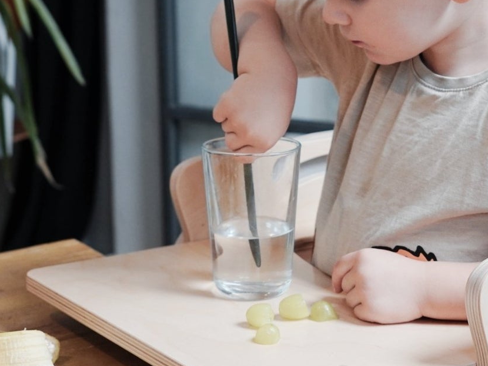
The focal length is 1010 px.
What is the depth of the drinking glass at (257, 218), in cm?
95.7
